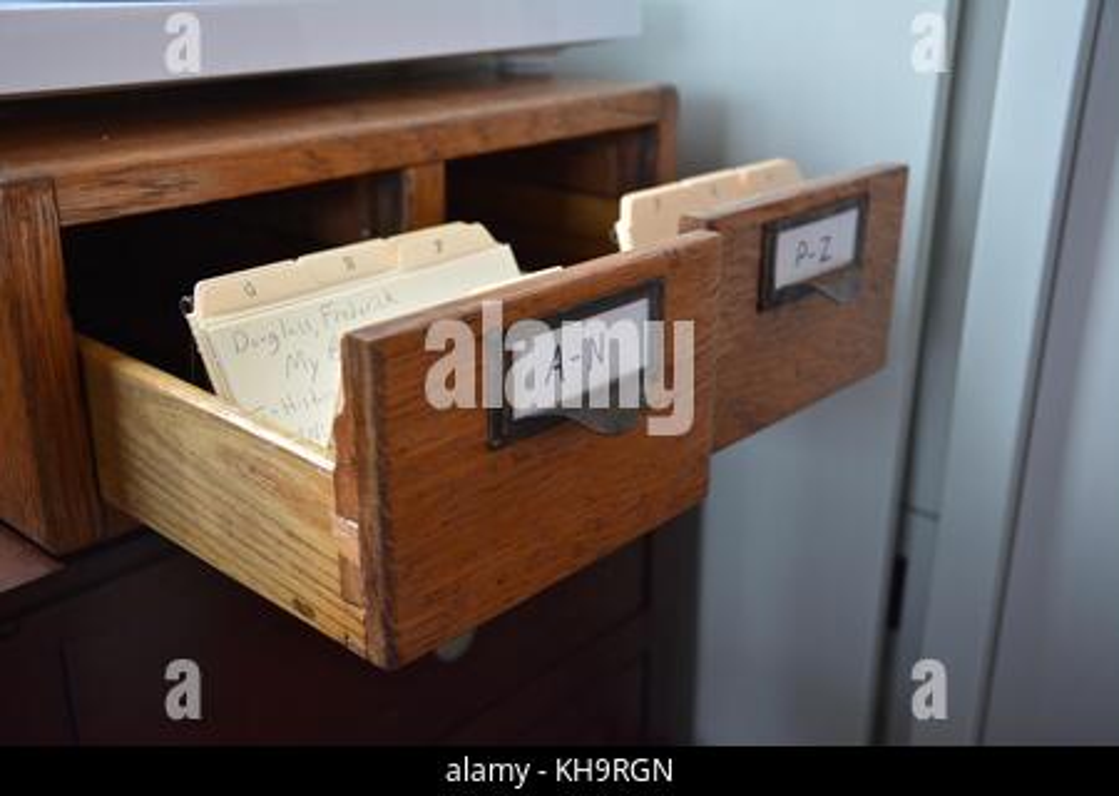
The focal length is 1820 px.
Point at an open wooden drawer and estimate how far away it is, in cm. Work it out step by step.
Pixel: (409, 471)
Endpoints: (115, 506), (707, 421)
Apparent size = √((707 - 115)² + (506 - 421)²) = 598 px
Actual size ≈ 22.8 cm
Distance from the camera = focal length · actual size / apparent size = 1820 · 22.8 / 598 = 69.4 cm
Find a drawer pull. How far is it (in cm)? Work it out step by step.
Pixel: (603, 419)
Endpoints: (548, 414), (640, 421)
Apparent size = √((640 - 548)² + (421 - 414)²) = 92 px
Actual size ≈ 3.6 cm
Distance from the camera = focal length · actual size / apparent size = 1820 · 3.6 / 92 = 71.2 cm
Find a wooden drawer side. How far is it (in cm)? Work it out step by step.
Pixel: (222, 488)
Endpoints: (80, 349), (364, 625)
Apparent size = √((364 - 80)² + (625 - 349)²) = 396 px
Actual size ≈ 15.7 cm
Distance from the camera = focal length · actual size / apparent size = 1820 · 15.7 / 396 = 72.2 cm
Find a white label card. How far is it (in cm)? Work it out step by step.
Pixel: (583, 364)
Endpoints: (508, 396), (647, 334)
Apparent size = √((647 - 508)² + (396 - 334)²) = 152 px
Actual size ≈ 6.0 cm
Distance from the camera = focal length · actual size / apparent size = 1820 · 6.0 / 152 = 71.8 cm
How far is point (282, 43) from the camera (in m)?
0.843
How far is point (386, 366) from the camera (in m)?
0.628
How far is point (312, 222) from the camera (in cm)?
92.4
